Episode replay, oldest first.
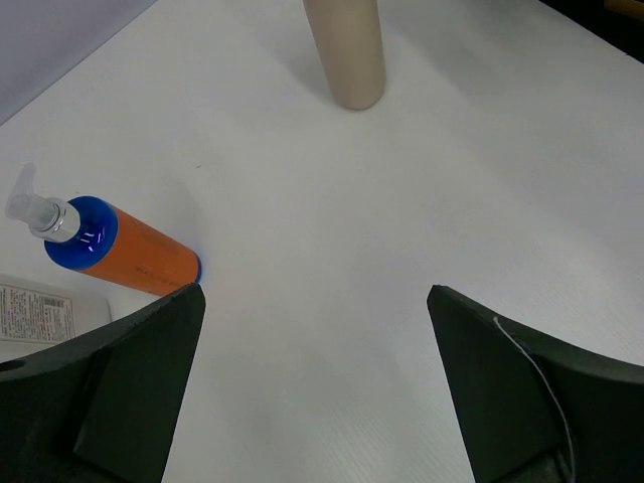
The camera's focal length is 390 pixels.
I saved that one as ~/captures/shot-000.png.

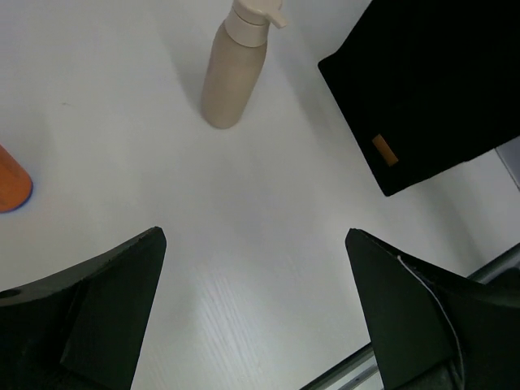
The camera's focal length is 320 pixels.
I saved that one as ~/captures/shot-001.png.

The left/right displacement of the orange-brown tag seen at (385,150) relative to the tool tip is 0.191 m right.
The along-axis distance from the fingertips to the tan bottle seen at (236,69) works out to 0.246 m.
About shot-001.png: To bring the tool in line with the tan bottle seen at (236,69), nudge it left.
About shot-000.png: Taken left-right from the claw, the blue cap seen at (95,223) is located 0.162 m left.
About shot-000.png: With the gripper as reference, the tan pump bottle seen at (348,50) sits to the right.
